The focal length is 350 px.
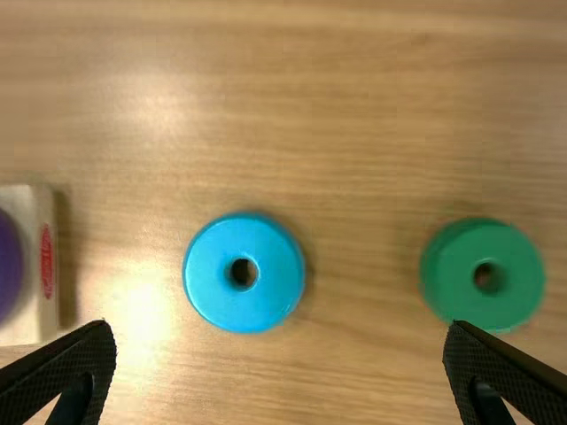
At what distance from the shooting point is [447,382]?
182 mm

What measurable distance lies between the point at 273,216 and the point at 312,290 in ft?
0.151

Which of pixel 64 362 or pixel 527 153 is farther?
pixel 527 153

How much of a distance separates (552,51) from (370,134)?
0.108 m

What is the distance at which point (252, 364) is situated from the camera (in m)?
0.188

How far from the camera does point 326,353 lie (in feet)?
0.610

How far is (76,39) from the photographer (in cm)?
20.1

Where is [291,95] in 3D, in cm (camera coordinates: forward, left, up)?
(19.2, -0.7, 6.7)

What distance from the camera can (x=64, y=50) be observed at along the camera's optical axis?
0.201 m

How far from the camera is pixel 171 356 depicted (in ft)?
0.626

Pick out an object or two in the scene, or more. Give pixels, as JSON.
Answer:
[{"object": "light blue ring", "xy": [244, 274]}]

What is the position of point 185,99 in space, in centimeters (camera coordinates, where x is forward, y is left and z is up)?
(19.6, 5.3, 6.6)

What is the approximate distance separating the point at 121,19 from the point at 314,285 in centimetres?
19.0

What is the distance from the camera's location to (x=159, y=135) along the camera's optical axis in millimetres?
196

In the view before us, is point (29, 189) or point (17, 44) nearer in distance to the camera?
point (29, 189)

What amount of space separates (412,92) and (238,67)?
0.098 metres

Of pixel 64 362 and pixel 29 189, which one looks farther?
pixel 29 189

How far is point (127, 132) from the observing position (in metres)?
0.197
